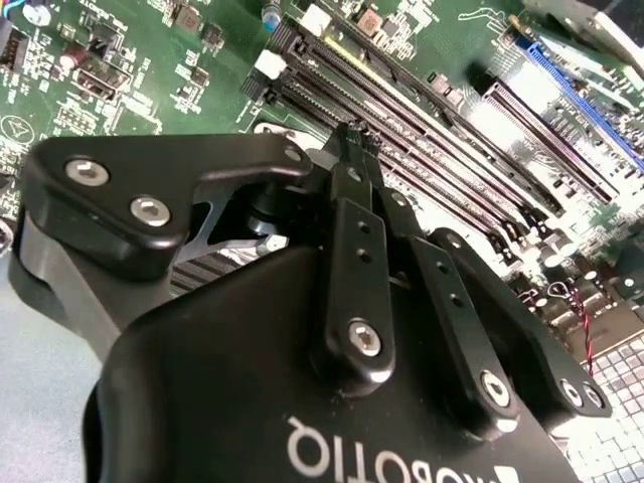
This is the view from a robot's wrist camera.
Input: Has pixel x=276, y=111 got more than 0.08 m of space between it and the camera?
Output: yes
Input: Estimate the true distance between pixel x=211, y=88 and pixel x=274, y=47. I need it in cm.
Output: The distance from pixel x=211, y=88 to pixel x=274, y=47 is 3.4 cm.
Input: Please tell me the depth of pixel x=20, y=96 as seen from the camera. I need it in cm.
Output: Along the camera's viewing axis, pixel x=20, y=96 is 15.5 cm out.
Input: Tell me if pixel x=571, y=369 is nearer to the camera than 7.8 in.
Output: yes
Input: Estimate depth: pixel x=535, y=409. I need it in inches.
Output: Relative to the camera, pixel x=535, y=409 sits at a depth of 3.6 in.
